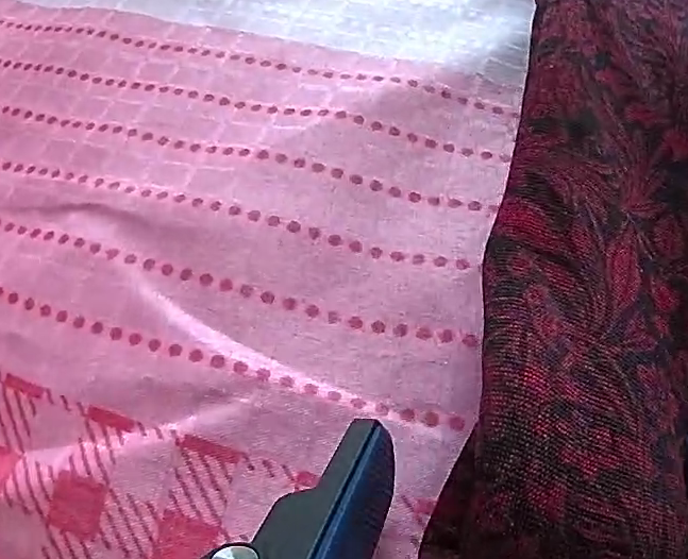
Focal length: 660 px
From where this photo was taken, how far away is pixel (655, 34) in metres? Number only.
0.139
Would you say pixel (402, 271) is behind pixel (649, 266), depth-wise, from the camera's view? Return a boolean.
true
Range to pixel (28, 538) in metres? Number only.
0.125
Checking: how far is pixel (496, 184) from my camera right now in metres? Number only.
0.176
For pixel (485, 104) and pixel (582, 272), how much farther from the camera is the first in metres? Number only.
0.079
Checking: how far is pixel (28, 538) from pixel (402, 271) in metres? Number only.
0.110
